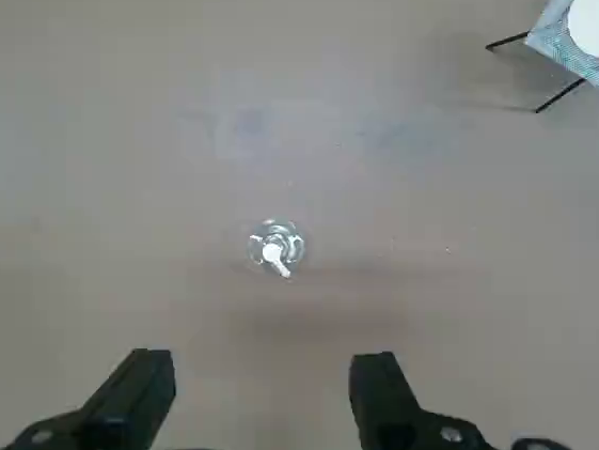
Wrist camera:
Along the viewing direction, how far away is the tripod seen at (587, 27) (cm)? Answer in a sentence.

It's roughly 45.2 cm from the lens.

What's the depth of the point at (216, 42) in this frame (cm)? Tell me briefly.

58.4 cm, roughly.

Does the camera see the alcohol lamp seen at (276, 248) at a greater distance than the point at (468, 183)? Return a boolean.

false

